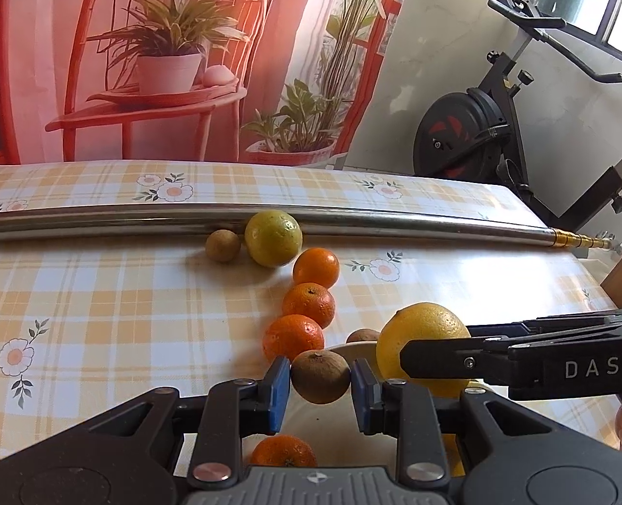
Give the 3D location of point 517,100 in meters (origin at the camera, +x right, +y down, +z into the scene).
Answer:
(0.826, -0.631, 1.202)

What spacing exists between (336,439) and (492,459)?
158 millimetres

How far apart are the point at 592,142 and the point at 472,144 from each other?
1.564 ft

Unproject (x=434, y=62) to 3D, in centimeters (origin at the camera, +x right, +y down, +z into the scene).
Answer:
(51.7, -81.7, 132.7)

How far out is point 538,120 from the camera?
115.0cm

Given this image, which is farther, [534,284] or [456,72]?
[456,72]

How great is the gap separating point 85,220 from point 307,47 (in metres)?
0.761

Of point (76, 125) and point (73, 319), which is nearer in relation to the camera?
point (73, 319)

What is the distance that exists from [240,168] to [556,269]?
0.455m

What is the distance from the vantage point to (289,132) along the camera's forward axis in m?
0.978

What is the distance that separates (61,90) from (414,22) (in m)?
1.267

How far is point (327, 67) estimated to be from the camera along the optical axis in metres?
0.899

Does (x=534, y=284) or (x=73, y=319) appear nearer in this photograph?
(x=73, y=319)

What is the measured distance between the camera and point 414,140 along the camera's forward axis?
1.452 metres

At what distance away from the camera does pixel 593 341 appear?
0.095 m

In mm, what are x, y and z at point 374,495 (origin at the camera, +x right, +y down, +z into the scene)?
(11, 41, 51)

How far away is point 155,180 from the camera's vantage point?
36.7cm

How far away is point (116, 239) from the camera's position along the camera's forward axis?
284 mm

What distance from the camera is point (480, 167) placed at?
1.118 m

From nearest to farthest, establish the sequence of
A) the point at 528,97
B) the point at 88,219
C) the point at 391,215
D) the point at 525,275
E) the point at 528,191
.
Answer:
the point at 88,219, the point at 391,215, the point at 525,275, the point at 528,191, the point at 528,97

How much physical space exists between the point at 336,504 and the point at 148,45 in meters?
0.718

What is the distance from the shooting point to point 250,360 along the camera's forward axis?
23.2cm

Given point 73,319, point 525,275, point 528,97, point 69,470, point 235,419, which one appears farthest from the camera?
point 528,97
